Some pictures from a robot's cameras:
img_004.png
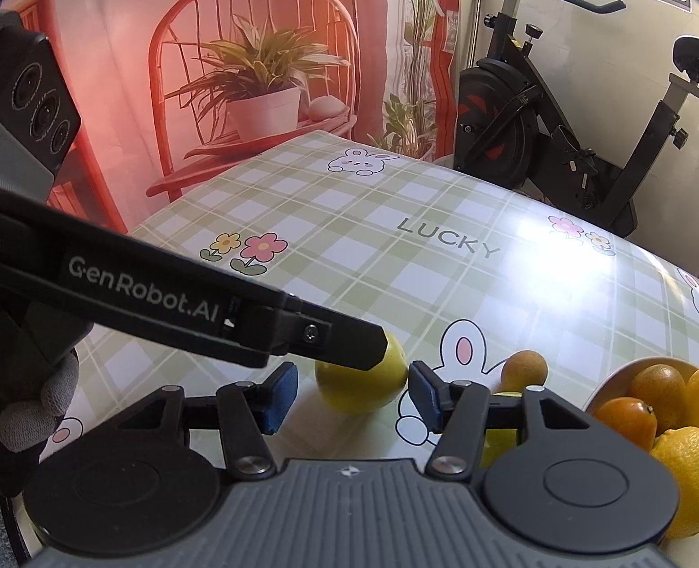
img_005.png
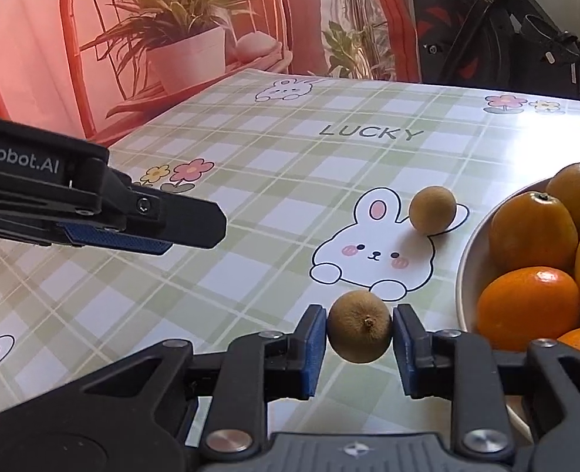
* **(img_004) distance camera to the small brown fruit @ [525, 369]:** 16 centimetres
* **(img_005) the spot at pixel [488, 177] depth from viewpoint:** 27 centimetres
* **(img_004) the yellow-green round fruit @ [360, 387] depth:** 13 centimetres
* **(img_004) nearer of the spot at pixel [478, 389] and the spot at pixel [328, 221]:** the spot at pixel [478, 389]
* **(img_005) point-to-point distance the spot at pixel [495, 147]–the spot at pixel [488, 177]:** 4 centimetres
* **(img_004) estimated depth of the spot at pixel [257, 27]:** 43 centimetres
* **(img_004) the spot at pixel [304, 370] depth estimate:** 19 centimetres
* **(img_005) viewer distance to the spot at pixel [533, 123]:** 31 centimetres
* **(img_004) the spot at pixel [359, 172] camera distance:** 37 centimetres
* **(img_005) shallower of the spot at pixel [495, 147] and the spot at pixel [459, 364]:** the spot at pixel [459, 364]
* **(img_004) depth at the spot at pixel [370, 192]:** 33 centimetres
